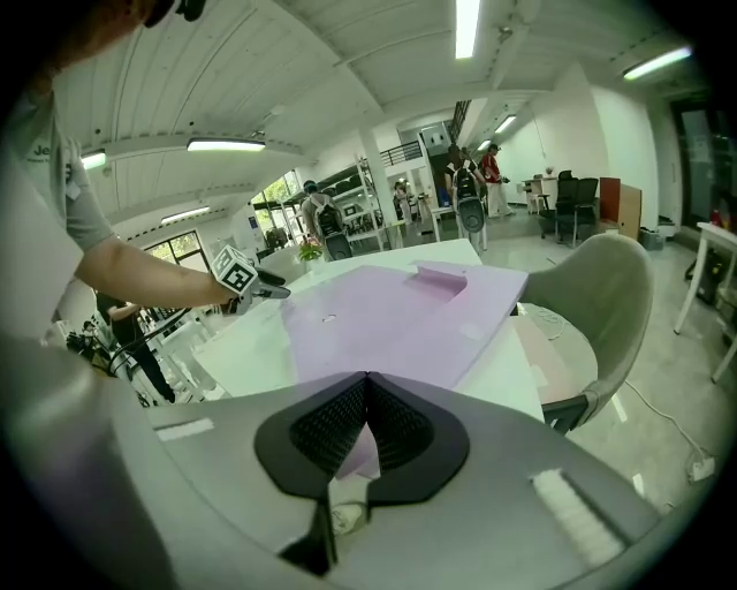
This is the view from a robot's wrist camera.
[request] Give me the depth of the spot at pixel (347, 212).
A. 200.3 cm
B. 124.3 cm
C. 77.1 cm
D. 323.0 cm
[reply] D
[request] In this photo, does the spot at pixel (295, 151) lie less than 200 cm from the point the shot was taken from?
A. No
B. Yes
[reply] A
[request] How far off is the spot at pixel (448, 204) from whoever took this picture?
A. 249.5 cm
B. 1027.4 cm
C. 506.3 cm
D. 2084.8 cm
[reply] A
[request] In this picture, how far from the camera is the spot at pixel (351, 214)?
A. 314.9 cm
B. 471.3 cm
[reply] A
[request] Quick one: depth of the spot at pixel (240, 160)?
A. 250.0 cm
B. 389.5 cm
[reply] A
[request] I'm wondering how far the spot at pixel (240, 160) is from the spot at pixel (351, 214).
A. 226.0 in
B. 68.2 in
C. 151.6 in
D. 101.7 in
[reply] D
